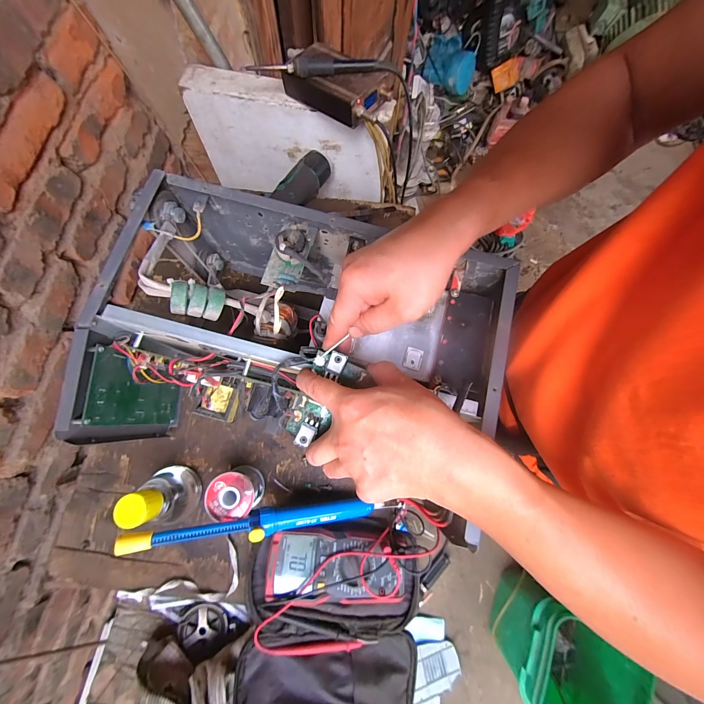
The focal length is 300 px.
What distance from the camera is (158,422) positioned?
0.44 m

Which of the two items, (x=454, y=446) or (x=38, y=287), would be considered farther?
(x=38, y=287)

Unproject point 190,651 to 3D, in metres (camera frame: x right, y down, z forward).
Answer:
(-0.215, 0.397, 0.403)

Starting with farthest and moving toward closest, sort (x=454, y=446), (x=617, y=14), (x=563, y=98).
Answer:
(x=617, y=14)
(x=563, y=98)
(x=454, y=446)

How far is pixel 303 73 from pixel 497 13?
4.928 feet

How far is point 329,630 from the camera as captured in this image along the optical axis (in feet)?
1.33

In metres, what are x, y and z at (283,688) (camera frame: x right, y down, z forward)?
(-0.084, 0.414, 0.373)

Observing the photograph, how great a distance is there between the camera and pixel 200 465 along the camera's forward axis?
470 millimetres

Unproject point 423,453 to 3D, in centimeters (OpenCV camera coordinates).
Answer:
(4.8, 6.8, 20.3)

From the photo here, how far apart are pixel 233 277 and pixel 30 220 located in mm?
298

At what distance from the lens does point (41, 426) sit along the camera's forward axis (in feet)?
1.71

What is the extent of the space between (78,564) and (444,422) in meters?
0.56

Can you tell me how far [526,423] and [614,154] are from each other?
274 millimetres

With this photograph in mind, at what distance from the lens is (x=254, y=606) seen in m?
0.39

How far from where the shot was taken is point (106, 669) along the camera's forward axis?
0.41 m

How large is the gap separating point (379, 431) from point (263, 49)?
2.986 feet

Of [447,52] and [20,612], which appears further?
[447,52]

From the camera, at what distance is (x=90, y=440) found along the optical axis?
0.32 meters

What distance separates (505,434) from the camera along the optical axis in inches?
15.43

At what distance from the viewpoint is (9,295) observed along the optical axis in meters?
0.45

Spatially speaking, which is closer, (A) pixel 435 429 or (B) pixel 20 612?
(A) pixel 435 429

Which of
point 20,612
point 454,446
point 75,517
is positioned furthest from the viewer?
point 20,612

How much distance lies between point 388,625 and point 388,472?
348 millimetres
